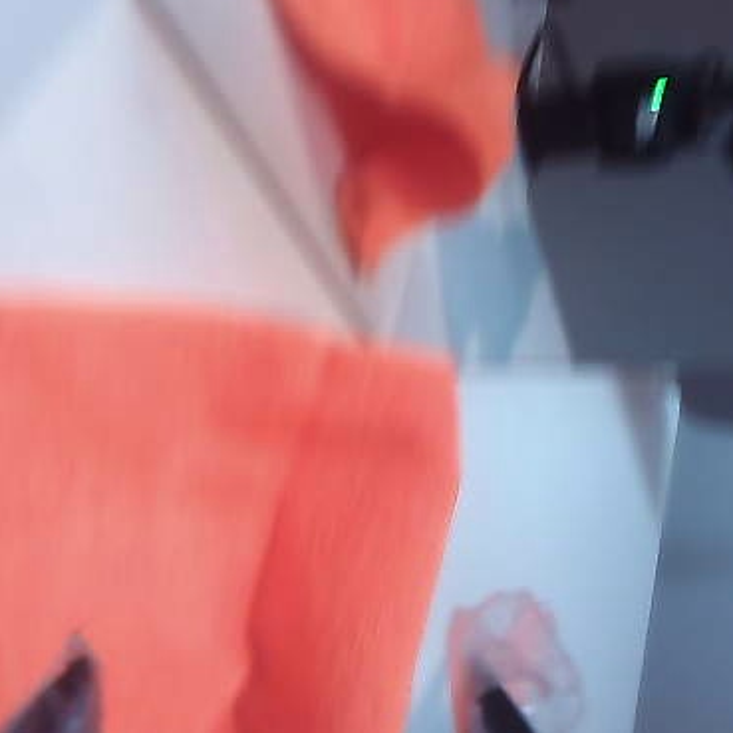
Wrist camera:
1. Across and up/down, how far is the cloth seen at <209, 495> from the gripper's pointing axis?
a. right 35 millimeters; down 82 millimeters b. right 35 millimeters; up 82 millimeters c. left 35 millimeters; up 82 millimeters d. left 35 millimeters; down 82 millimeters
d.
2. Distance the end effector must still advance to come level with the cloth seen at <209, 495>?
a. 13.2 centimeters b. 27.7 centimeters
a.
